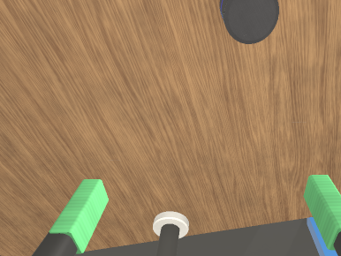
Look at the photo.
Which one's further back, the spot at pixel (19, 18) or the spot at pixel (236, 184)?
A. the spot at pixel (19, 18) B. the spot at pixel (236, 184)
B

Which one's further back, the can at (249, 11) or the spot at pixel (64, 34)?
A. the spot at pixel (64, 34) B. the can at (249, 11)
A

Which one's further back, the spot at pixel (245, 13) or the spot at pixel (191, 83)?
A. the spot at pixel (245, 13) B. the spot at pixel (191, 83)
B

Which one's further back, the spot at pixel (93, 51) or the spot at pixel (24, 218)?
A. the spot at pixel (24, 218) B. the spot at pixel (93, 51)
A

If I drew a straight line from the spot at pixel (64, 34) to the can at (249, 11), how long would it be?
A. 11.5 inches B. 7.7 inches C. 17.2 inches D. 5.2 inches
A

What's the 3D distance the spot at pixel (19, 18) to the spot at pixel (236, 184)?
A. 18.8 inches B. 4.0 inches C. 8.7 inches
A

